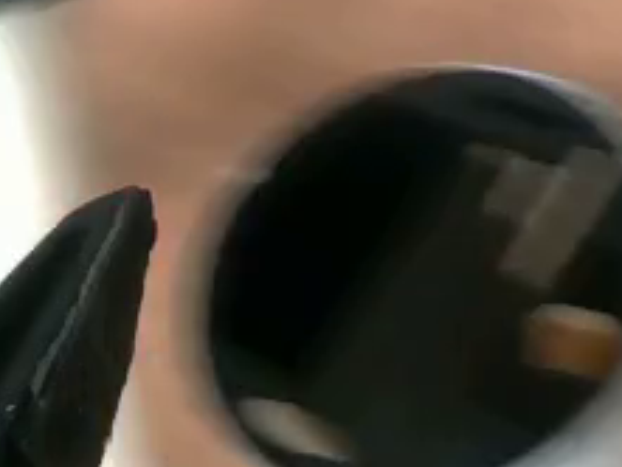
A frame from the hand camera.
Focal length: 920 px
deeper of the spot at [243, 254] and the spot at [142, 23] ... spot at [142, 23]
deeper of the spot at [99, 161] and the spot at [384, 440] ... spot at [99, 161]
viewer distance to the spot at [159, 153] (cm) ... 61.2
viewer distance to the spot at [572, 139] (cm) ... 26.8
the spot at [305, 144] camera distance (cm) ... 30.0
real distance the spot at [305, 144] to the spot at [159, 153] (cm) ... 32.7
Distance (the spot at [572, 139], the spot at [243, 254]) (cm) ... 10.7
d(the spot at [99, 161], the spot at [384, 440]) (cm) ... 42.7
